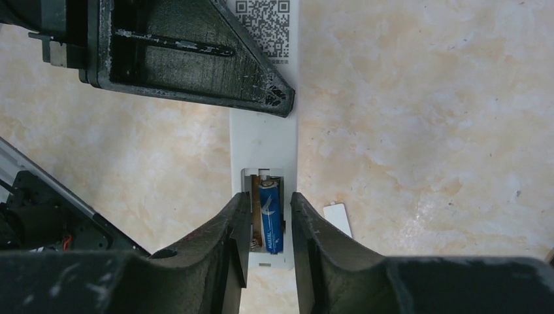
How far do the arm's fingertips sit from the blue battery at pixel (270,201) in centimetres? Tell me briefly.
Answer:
roughly 0.3 cm
